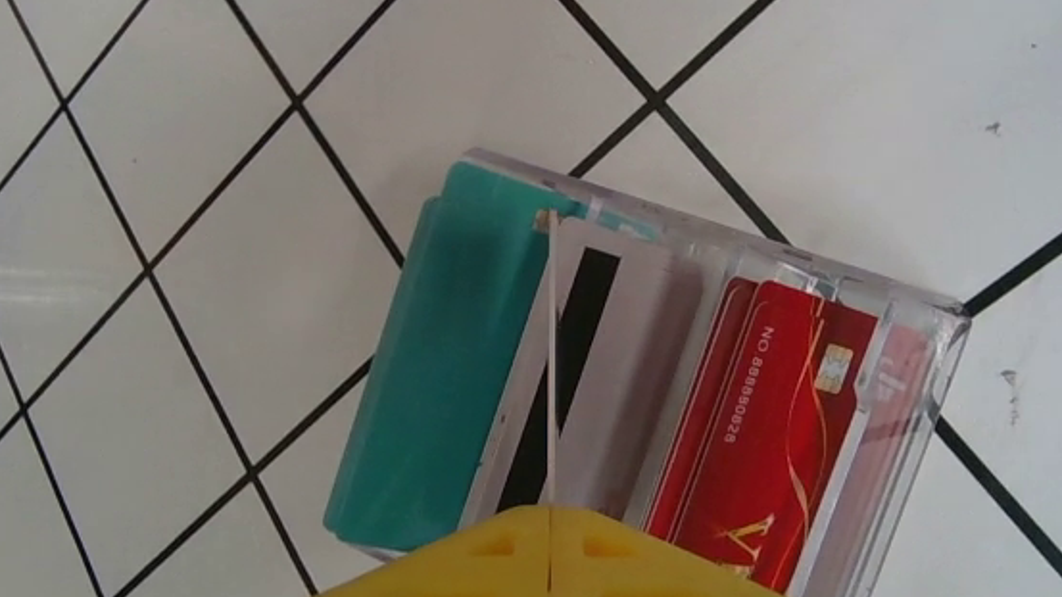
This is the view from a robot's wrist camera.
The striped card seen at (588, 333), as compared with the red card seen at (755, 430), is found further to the left in the image.
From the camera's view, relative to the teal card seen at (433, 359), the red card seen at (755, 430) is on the right.
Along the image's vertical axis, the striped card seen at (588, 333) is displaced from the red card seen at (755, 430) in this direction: up.
